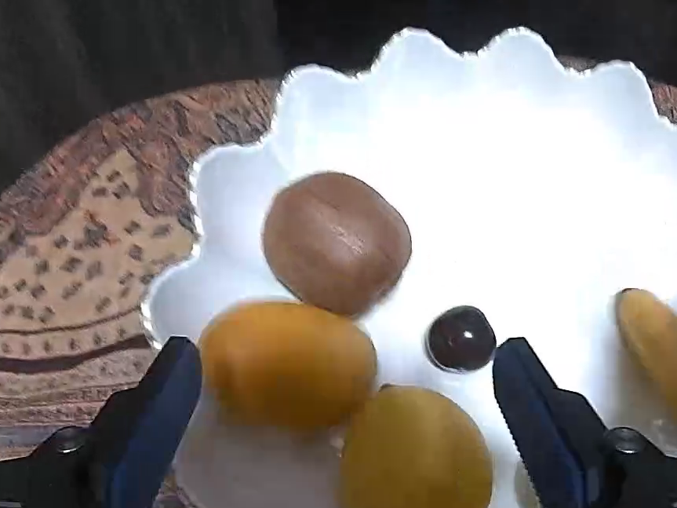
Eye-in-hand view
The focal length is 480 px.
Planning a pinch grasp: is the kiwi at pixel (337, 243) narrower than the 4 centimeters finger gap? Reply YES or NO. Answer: NO
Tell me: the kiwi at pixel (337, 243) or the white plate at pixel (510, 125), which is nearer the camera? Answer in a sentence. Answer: Out of the kiwi at pixel (337, 243) and the white plate at pixel (510, 125), closest to the camera is the kiwi.
